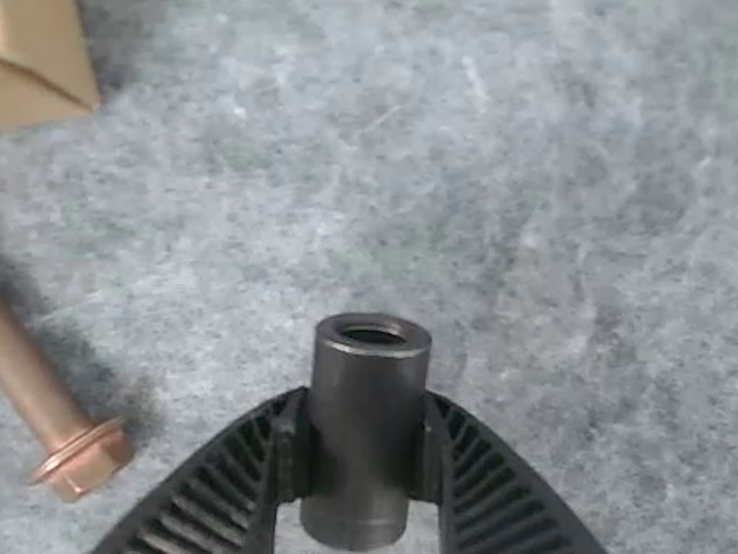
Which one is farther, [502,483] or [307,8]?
[307,8]

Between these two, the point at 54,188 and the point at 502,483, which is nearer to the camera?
the point at 502,483

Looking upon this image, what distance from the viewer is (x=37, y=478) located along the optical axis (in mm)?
139

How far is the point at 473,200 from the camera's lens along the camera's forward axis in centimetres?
14.7

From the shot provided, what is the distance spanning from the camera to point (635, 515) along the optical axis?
0.150 meters

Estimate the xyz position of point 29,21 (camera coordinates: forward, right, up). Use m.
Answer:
(0.118, -0.055, 0.041)

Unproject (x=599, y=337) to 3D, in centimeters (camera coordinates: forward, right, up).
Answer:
(14.8, 4.8, -1.3)

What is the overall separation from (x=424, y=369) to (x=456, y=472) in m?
0.020

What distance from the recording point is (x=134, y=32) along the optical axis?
0.147m

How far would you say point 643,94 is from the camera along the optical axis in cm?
14.3

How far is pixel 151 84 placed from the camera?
5.81 inches

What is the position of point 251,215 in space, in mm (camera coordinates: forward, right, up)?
(149, -24, 13)

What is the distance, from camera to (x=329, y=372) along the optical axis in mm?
118

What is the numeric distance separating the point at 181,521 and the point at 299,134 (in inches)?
3.20

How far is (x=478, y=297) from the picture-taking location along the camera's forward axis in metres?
0.148

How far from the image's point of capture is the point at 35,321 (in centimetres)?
15.2

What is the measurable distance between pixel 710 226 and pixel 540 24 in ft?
0.175

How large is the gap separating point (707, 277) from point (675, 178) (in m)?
0.021

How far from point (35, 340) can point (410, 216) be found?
81mm

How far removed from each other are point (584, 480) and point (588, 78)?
0.083 meters
